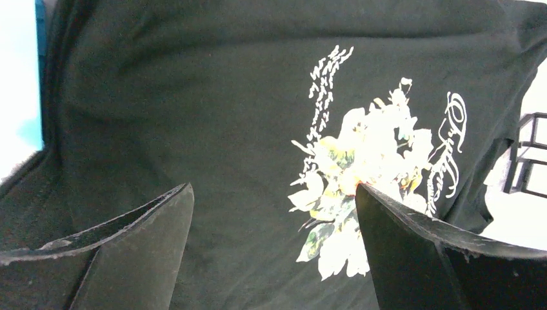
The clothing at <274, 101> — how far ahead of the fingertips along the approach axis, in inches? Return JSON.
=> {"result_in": 3.1}
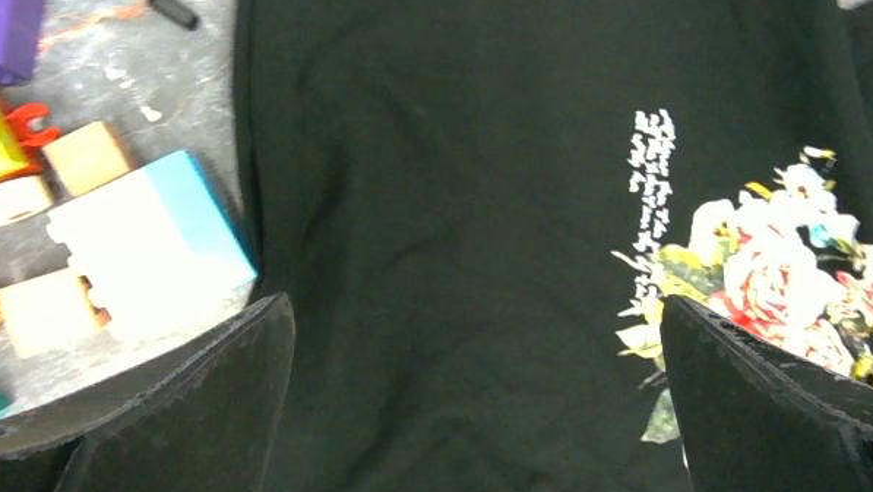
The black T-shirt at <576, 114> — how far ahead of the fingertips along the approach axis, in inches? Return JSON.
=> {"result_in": 7.6}
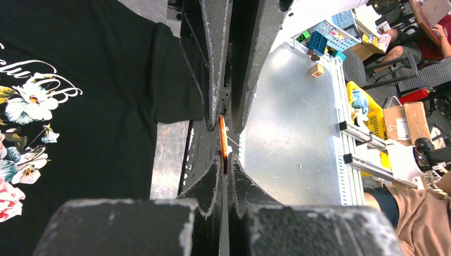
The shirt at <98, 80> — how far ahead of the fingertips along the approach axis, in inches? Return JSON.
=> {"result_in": 8.9}
